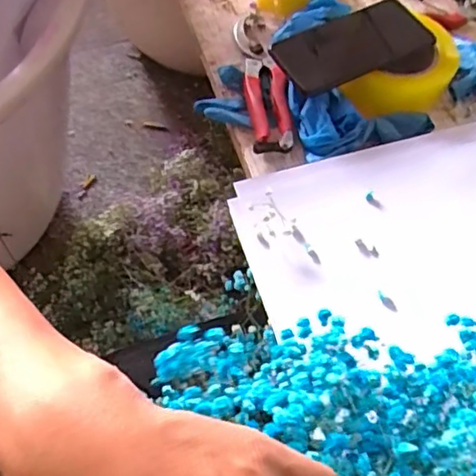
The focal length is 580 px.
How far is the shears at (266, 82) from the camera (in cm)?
61.9
